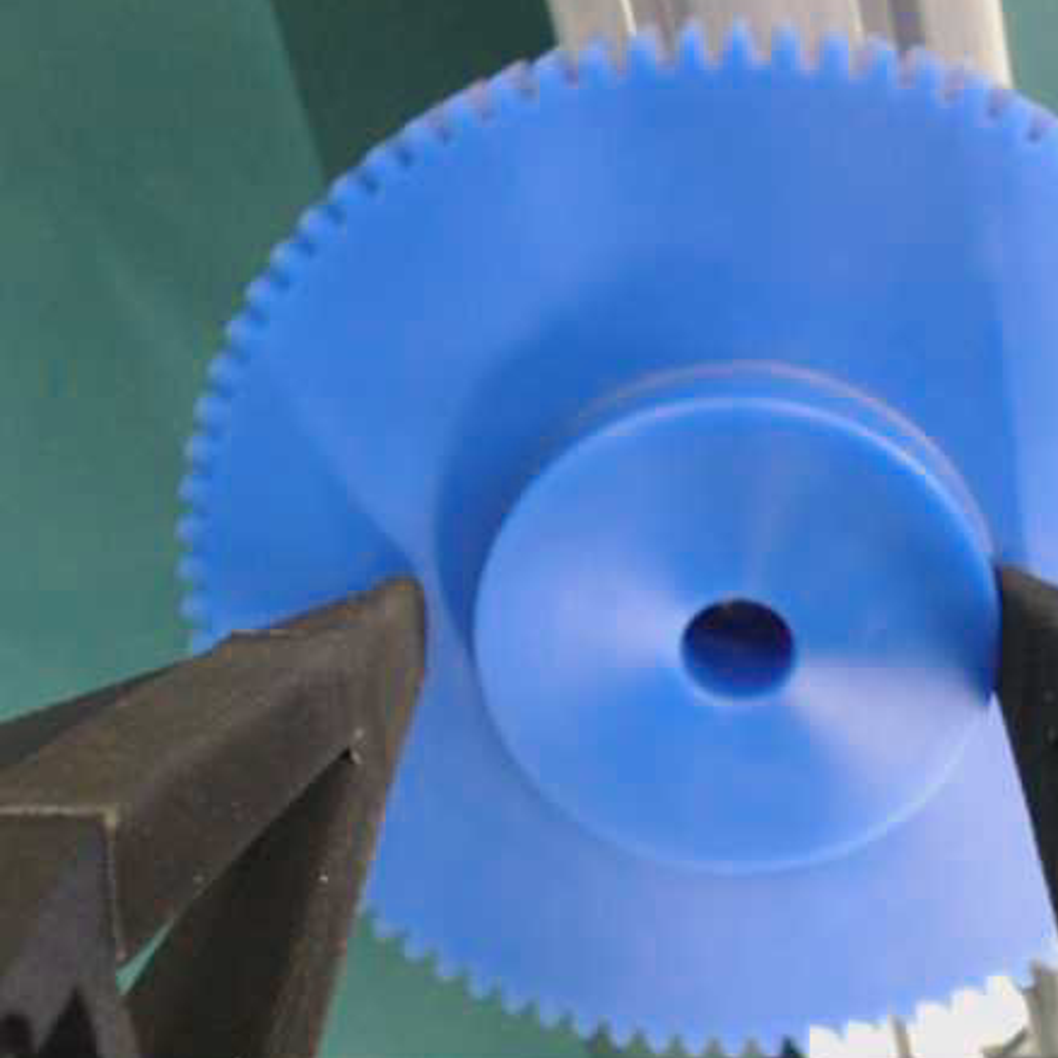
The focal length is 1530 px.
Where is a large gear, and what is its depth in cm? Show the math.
Pixel: (692, 357)
Edge pixels: (391, 931), (1052, 118)
Size in pixels = √((1052 − 391)² + (931 − 118)²) = 1048 px
Actual size ≈ 12.0 cm
Depth = focal length × actual size ÷ size in pixels = 1530 × 12.0 ÷ 1048 = 17.5 cm
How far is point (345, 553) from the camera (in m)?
0.16
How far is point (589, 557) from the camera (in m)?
0.15
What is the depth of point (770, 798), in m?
0.17
